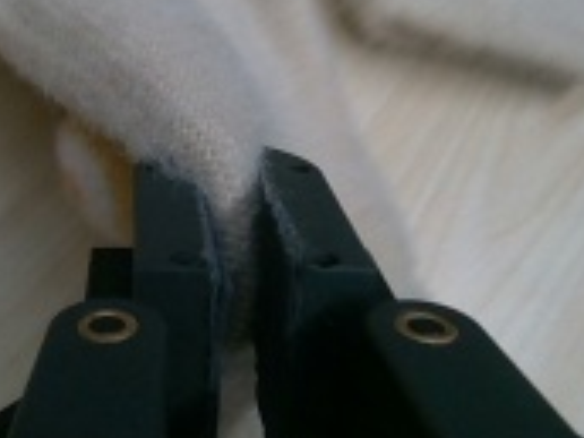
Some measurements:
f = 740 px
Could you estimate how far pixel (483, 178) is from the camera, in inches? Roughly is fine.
It's roughly 7 in from the lens.
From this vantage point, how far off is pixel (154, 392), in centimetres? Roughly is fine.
About 6 cm.
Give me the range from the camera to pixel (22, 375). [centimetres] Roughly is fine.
It's about 13 cm away.
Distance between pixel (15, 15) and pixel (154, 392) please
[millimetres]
Roughly 70 mm.
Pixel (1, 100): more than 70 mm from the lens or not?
Yes
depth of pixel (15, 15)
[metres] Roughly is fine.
It's about 0.11 m away.
